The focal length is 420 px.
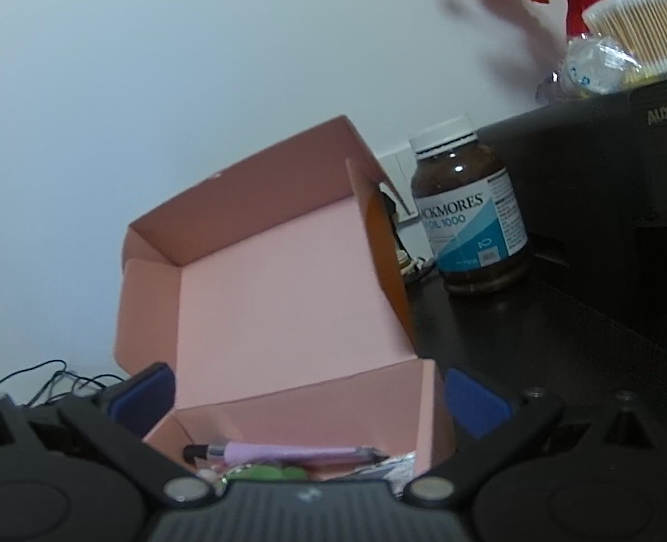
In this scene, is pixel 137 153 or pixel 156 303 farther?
pixel 137 153

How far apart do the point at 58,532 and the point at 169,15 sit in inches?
25.19

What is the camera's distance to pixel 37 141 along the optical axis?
52.0cm

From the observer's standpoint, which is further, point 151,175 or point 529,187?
point 151,175

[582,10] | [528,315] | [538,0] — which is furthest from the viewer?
[538,0]

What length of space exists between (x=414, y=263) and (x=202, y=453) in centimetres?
34.7

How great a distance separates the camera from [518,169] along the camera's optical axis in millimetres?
405

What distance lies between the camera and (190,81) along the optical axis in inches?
20.15

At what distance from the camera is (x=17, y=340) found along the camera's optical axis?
1.932 ft

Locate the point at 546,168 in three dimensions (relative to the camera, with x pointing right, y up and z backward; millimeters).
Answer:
(201, 95, -346)

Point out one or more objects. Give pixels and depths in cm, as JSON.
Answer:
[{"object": "pen", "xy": [281, 453], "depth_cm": 20.8}, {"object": "pink box", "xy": [281, 312], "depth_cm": 24.6}]

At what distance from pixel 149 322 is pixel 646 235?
1.138ft

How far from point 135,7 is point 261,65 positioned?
232 mm

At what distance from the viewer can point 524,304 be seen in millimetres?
333

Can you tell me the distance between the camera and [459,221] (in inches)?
14.20

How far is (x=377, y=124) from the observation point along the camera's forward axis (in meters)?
0.529

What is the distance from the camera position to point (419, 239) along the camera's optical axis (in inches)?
21.67

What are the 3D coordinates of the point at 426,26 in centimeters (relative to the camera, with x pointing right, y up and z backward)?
(13.6, 34.2, -49.9)
